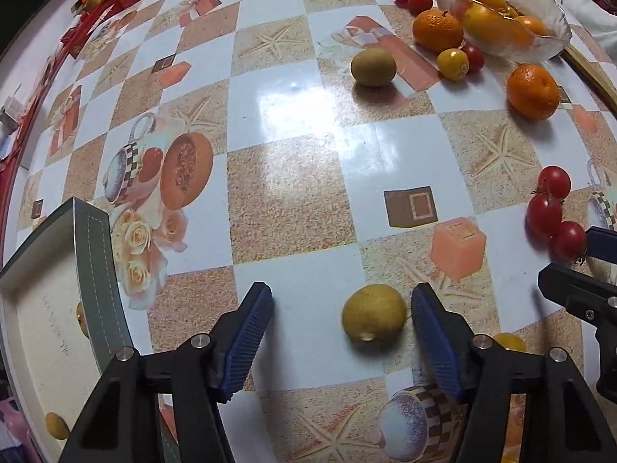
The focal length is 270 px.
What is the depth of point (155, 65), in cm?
18.5
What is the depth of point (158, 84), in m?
0.18
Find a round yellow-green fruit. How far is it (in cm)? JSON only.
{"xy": [373, 319], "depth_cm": 10.3}
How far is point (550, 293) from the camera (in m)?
0.10
